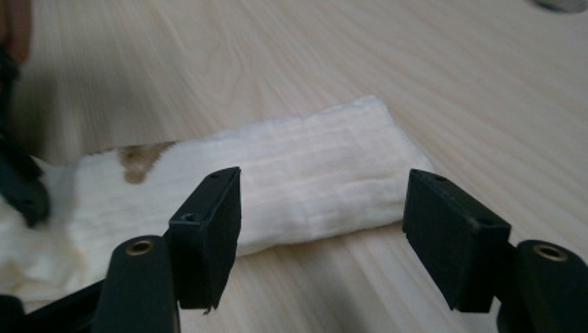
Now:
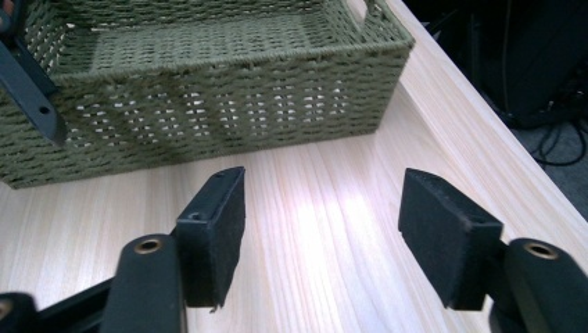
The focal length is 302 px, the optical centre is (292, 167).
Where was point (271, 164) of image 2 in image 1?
out of view
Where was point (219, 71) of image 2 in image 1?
out of view
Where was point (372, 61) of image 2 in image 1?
out of view
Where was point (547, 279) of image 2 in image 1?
on the gripper
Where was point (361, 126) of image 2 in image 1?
out of view
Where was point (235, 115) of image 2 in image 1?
out of view
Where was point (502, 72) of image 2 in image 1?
out of view
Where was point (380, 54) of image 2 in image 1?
out of view
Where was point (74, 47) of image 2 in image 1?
out of view
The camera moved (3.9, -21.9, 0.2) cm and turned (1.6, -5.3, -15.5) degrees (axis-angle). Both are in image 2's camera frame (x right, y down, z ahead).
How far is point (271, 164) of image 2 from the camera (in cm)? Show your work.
Match in image 1: out of view, so can't triangulate
Depth ≈ 31.6 cm
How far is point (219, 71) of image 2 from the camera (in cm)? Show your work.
Match in image 1: out of view, so can't triangulate
Depth ≈ 22.9 cm
